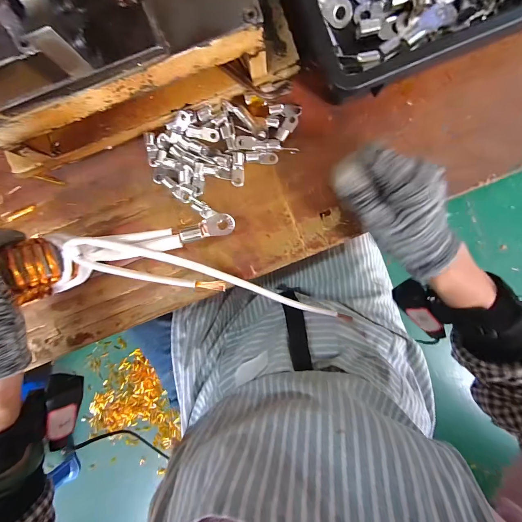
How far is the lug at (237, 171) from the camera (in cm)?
29.4
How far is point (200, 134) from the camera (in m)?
0.290
